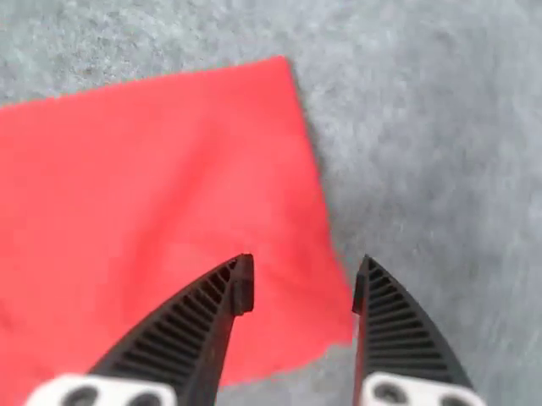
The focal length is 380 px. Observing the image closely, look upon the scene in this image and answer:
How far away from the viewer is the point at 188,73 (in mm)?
198

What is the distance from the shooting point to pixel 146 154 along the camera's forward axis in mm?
194

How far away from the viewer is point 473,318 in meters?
0.211

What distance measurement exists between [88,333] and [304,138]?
14.8 centimetres

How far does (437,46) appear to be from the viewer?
0.213m

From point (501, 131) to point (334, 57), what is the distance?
0.104m

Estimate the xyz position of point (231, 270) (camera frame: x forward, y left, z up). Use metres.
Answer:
(0.122, 0.015, -0.021)

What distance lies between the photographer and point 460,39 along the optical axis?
215 mm

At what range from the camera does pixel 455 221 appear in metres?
0.212

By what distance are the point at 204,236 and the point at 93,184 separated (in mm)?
61

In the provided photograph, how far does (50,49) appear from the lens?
0.190m

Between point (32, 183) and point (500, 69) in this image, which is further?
point (500, 69)

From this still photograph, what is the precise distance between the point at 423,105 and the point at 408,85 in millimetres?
13

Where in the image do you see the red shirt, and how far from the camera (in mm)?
[153, 169], 194 mm

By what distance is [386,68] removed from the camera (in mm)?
210

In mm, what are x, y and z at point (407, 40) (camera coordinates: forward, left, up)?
(212, -71, 90)
